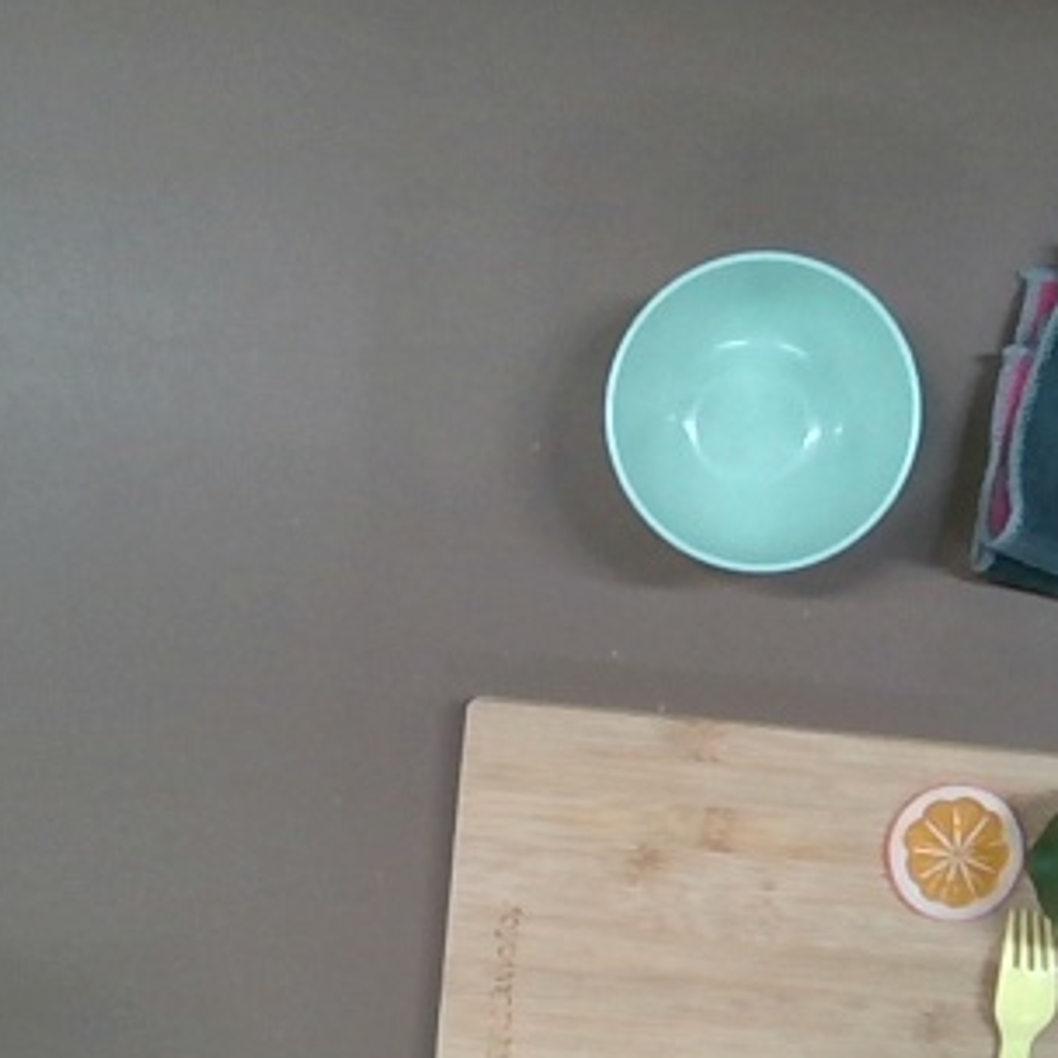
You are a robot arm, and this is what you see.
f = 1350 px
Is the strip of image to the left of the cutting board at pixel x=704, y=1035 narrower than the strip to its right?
No.
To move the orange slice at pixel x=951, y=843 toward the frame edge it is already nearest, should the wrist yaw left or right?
Left.
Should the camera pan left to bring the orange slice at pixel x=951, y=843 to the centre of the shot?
No.
